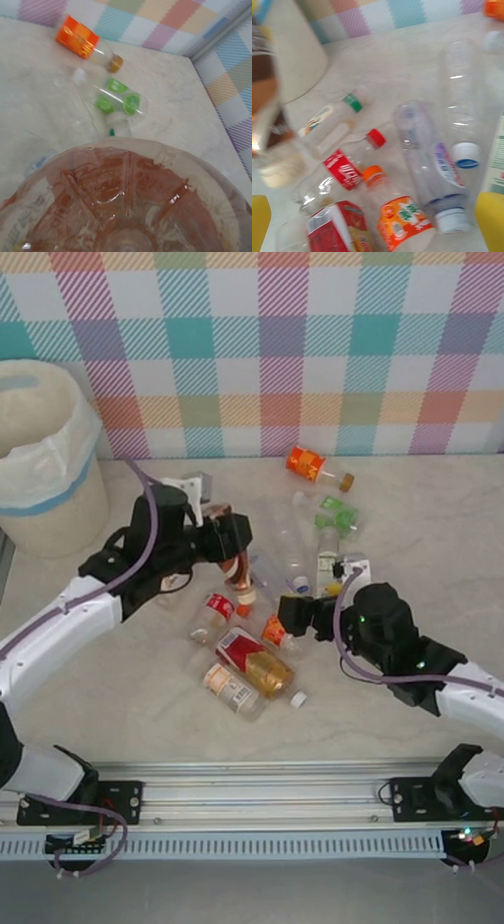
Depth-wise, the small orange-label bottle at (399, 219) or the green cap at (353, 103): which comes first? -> the small orange-label bottle
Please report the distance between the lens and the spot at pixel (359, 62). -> approx. 0.545 meters
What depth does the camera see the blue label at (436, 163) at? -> approx. 0.237 meters
